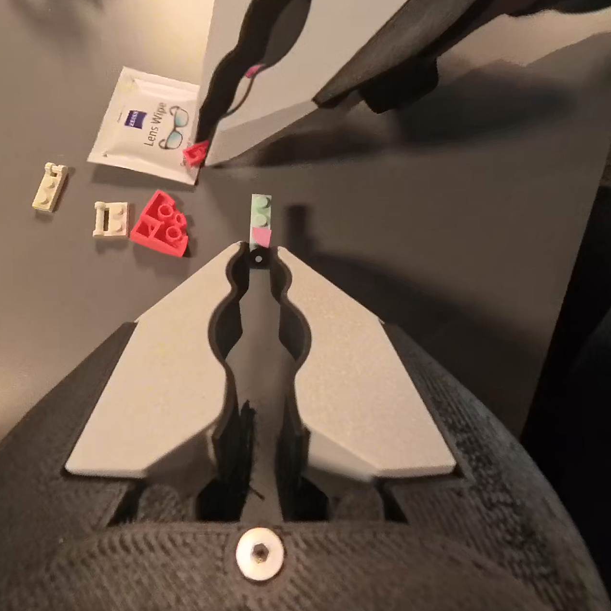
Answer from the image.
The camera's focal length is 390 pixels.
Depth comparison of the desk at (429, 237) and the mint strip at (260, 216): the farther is the desk.
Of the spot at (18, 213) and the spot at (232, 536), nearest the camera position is the spot at (232, 536).
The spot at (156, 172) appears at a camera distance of 171 millimetres.
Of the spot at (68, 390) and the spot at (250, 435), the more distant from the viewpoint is the spot at (250, 435).
